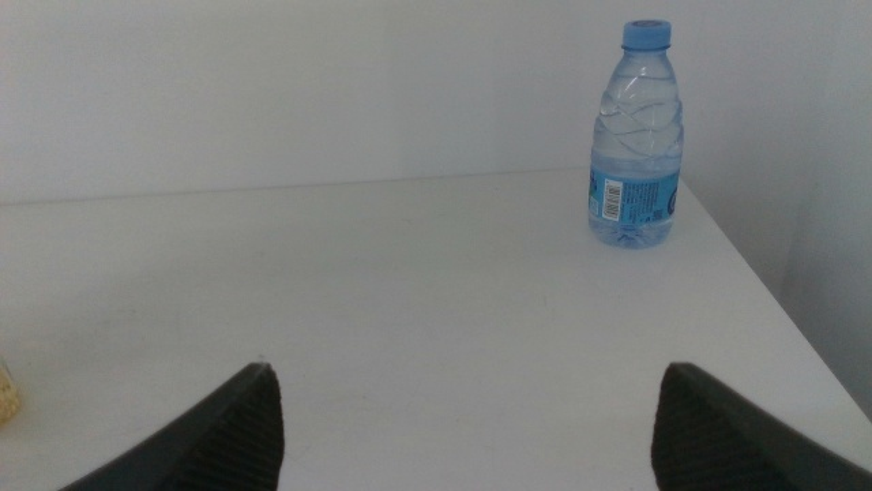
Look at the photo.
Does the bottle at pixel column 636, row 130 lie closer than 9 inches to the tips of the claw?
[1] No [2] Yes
1
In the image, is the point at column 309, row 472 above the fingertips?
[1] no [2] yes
1
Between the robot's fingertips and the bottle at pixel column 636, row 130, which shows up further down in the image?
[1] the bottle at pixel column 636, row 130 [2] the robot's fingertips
2
